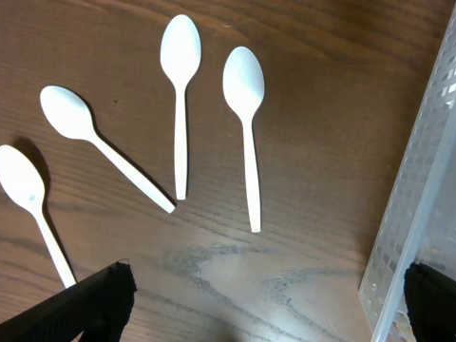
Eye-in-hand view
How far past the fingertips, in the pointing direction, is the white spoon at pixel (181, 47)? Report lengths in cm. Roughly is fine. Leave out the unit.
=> 23
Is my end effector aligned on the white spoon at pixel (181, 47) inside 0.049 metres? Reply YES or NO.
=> NO
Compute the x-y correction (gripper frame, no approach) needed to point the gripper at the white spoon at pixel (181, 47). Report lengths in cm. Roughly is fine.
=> left 8, then up 5
